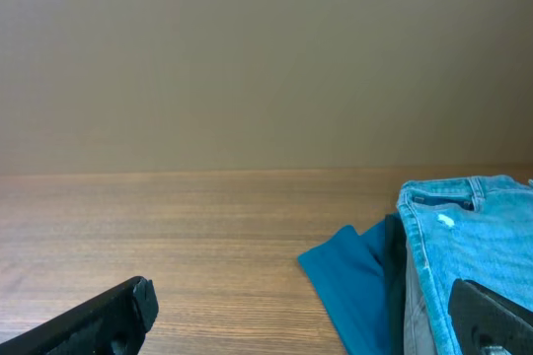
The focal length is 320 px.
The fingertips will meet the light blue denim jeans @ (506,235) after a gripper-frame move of 221 mm right, 132 mm down and 220 mm forward.
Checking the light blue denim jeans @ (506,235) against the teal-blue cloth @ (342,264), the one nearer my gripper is the teal-blue cloth.
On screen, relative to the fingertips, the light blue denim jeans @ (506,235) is higher.
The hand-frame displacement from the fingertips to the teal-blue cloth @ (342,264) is 43 mm right, 170 mm down and 217 mm forward.
